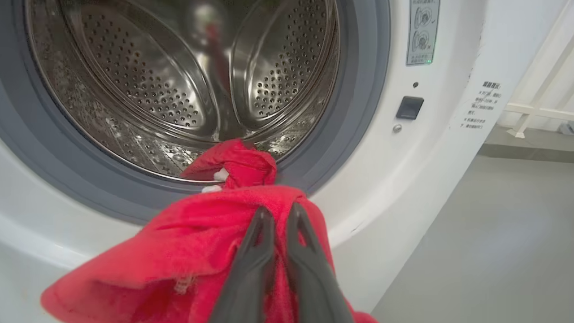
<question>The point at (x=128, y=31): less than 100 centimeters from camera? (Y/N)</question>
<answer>Y</answer>
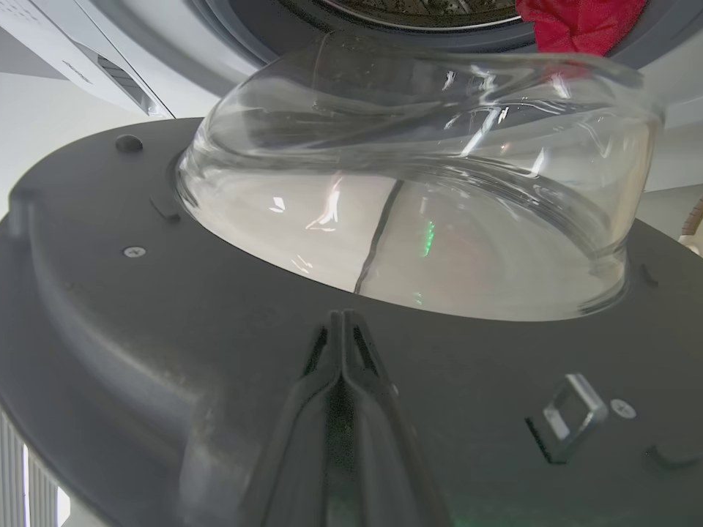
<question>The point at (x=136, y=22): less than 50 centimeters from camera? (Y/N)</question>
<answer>Y</answer>
